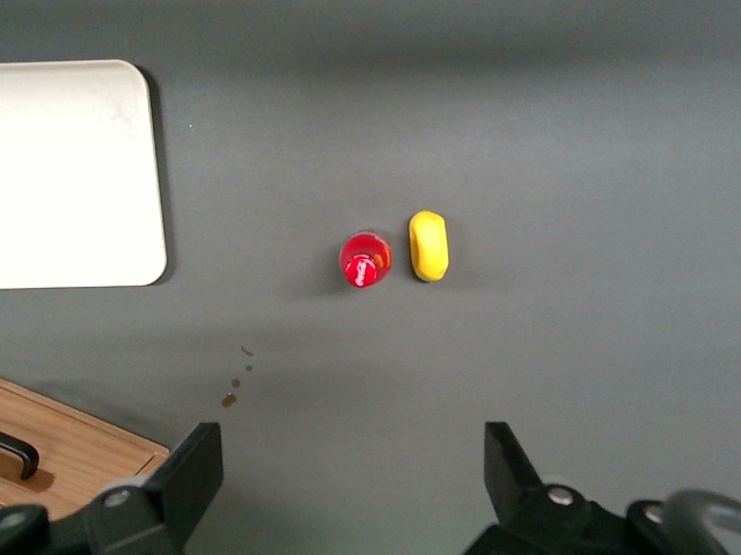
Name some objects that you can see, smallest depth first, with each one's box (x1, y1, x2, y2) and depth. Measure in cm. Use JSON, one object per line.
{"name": "red bottle", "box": [339, 231, 391, 288], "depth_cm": 37.6}
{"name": "yellow sponge", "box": [410, 210, 449, 282], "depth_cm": 50.7}
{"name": "wooden box", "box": [0, 379, 169, 520], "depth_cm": 52.9}
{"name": "white tray", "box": [0, 60, 167, 289], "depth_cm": 55.1}

